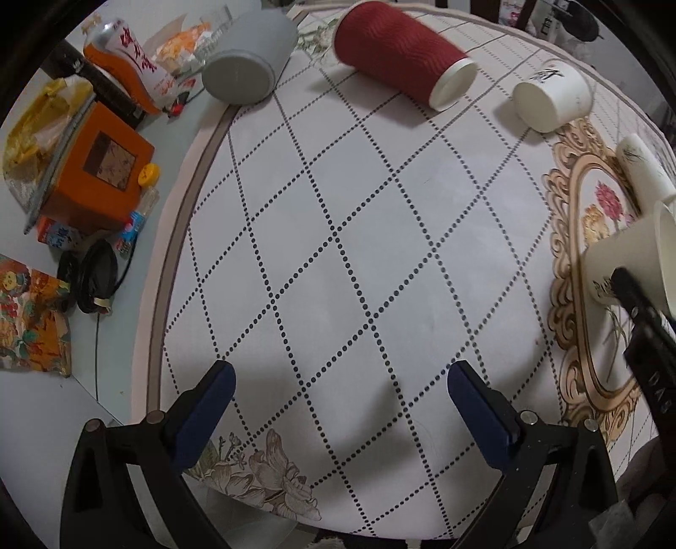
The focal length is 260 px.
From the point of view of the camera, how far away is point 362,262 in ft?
0.549

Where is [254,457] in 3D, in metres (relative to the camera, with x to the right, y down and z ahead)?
(-0.064, 0.128, 0.156)

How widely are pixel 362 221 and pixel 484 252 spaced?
0.087m

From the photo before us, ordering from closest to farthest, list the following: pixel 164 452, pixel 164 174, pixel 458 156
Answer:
1. pixel 164 452
2. pixel 458 156
3. pixel 164 174

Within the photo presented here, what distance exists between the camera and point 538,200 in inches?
6.05

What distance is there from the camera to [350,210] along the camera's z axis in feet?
0.571

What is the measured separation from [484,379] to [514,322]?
4.3cm

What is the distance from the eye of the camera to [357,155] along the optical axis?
0.181 meters

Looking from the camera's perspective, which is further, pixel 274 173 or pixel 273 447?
pixel 274 173

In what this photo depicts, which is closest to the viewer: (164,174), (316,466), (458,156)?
(316,466)

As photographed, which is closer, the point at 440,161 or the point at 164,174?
the point at 440,161

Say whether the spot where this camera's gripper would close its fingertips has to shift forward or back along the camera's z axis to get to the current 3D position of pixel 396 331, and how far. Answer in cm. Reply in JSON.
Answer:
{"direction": "forward", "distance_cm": 2.7}

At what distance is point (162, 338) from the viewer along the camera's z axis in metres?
0.183

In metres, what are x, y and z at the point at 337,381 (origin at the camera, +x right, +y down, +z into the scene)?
(-0.001, 0.060, 0.157)

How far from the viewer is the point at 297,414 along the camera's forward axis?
0.157 m

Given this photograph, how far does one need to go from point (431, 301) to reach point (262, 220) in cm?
13.2

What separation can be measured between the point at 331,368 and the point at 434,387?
67 millimetres

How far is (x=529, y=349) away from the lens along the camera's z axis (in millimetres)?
140

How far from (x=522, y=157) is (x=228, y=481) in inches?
14.47

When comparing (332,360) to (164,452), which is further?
(332,360)

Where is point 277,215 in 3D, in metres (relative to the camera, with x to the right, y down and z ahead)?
(-0.045, -0.052, 0.182)

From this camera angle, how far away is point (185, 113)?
23.6cm

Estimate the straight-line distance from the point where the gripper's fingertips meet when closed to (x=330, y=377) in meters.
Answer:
0.037

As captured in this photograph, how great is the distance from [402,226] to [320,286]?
2.67 inches

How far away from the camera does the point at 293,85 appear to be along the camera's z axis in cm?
20.8

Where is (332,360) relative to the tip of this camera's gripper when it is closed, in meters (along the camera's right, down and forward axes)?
(-0.004, 0.012, 0.030)

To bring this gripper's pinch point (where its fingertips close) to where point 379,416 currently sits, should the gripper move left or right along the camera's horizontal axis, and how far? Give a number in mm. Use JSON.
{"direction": "right", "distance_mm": 26}
